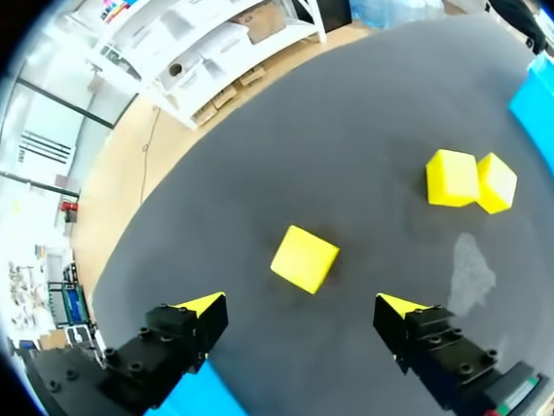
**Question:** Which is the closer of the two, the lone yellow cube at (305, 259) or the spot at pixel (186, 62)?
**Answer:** the lone yellow cube at (305, 259)

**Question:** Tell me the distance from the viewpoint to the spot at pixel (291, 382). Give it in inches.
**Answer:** approximately 4.9 inches

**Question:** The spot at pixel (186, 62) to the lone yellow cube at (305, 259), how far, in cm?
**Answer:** approximately 122.4 centimetres

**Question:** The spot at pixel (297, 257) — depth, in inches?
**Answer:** approximately 4.5 inches

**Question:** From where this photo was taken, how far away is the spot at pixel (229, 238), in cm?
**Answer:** approximately 16.9 centimetres

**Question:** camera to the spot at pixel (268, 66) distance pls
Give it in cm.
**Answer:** approximately 116.9 centimetres

